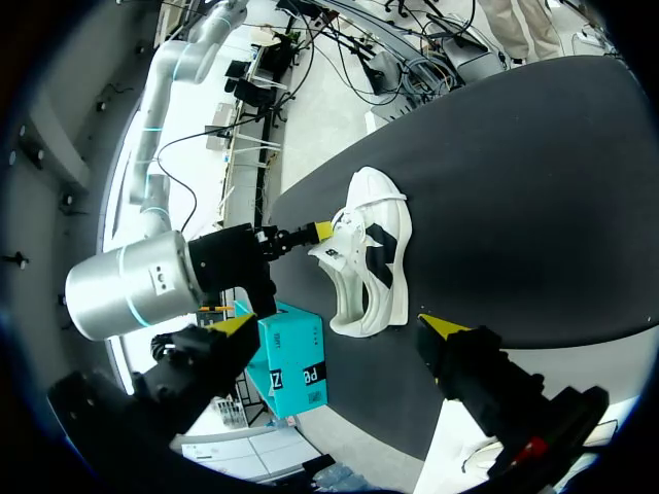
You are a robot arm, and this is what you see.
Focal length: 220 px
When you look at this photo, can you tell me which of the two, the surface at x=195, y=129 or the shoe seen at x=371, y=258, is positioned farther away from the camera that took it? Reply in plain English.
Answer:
My answer is the surface at x=195, y=129.
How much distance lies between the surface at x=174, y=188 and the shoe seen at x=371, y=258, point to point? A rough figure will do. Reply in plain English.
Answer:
Best guess: 11 feet.
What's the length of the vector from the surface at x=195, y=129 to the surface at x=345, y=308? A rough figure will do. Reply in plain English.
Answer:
Around 13 feet, point to point.
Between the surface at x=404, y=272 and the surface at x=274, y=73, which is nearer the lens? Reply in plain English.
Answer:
The surface at x=404, y=272.
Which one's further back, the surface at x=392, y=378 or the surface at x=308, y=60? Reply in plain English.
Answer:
That would be the surface at x=308, y=60.
